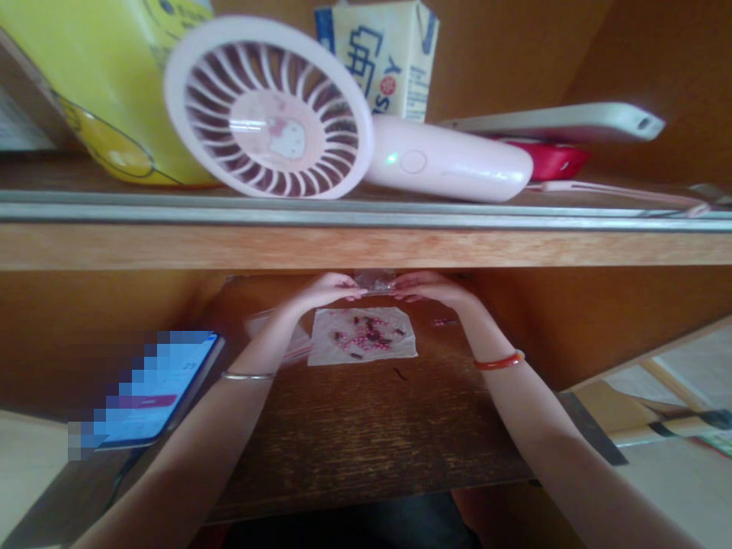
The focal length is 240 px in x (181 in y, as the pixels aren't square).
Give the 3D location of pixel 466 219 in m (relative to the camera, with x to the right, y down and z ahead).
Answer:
(0.039, -0.028, 0.091)

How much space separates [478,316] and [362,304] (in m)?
0.238

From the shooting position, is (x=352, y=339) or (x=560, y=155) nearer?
(x=560, y=155)

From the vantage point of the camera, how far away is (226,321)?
43.6 centimetres

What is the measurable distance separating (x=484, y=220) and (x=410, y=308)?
408 mm

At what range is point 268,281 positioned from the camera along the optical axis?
0.543 meters

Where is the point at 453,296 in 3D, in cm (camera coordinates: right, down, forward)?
(12.3, 4.1, 33.1)

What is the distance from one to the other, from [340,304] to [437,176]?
1.385 ft

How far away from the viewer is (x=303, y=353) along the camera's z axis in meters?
0.387

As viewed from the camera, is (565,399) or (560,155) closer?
(560,155)

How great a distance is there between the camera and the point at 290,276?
0.566 m

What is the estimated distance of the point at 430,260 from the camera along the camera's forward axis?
103 millimetres

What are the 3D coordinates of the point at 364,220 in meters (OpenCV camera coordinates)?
(0.000, -0.026, 0.090)

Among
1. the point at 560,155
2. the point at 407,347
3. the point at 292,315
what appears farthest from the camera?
the point at 407,347

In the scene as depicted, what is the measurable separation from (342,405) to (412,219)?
1.145 feet

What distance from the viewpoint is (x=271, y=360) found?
29.5 cm

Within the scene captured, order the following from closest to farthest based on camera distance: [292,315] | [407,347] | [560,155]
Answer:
[560,155] < [292,315] < [407,347]

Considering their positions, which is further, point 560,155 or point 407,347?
point 407,347

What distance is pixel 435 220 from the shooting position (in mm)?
91

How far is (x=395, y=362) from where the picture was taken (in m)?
0.374

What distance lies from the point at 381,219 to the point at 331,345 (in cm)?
36.4

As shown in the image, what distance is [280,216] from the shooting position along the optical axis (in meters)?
0.087
